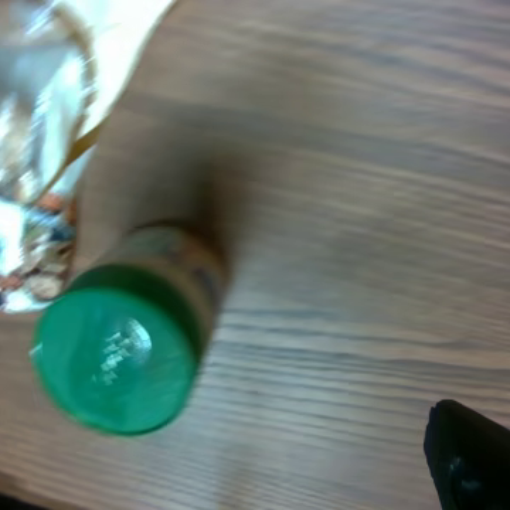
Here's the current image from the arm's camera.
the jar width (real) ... 57 mm.
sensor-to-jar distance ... 167 mm.
